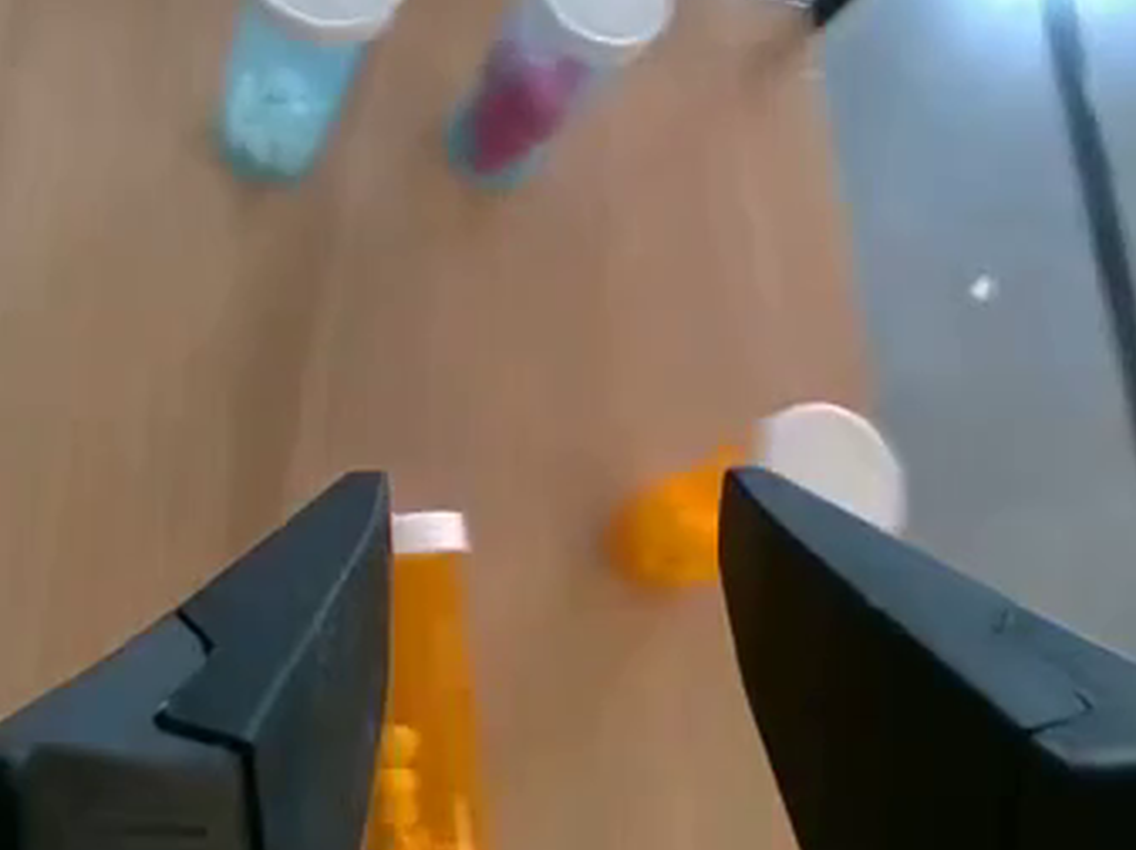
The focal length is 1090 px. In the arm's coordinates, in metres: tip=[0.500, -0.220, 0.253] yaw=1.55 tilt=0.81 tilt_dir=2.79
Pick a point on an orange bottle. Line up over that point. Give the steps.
Orange bottle: at (429, 811)
Spot straight below the gripper: (233, 689)
Offset right in the image: about 0.001 m
Offset up in the image: about -0.029 m
Image right, in the arm's axes = (cos(yaw), sin(yaw)) = (cos(1.55), sin(1.55)) = (0.021, 1.000)
Image up, in the arm's axes = (-sin(yaw), cos(yaw)) = (-1.000, 0.021)
Move = offset right * image right + offset up * image up = 0.001 * (0.021, 1.000) + (-0.029) * (-1.000, 0.021) = (0.029, 0.000) m
Target = tip + move = (0.500, -0.220) + (0.029, 0.000) = (0.529, -0.220) m
Distance to move = sqrt(0.029^2 + 0.000^2) = 0.029 m
Lined up before the move (within 0.02 m)? 0.029 >= 0.02, so no
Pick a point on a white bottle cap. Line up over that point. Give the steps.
White bottle cap: at (820, 443)
Spot straight below the gripper: (233, 689)
Offset right in the image: about 0.062 m
Offset up in the image: about 0.025 m
Image right, in the arm's axes = (cos(yaw), sin(yaw)) = (cos(1.55), sin(1.55)) = (0.021, 1.000)
Image up, in the arm's axes = (-sin(yaw), cos(yaw)) = (-1.000, 0.021)
Move = offset right * image right + offset up * image up = 0.062 * (0.021, 1.000) + 0.025 * (-1.000, 0.021) = (-0.024, 0.063) m
Target = tip + move = (0.500, -0.220) + (-0.024, 0.063) = (0.476, -0.157) m
Distance to move = sqrt((-0.024)^2 + 0.063^2) = 0.067 m
Lined up before the move (within 0.02 m)? 0.067 >= 0.02, so no
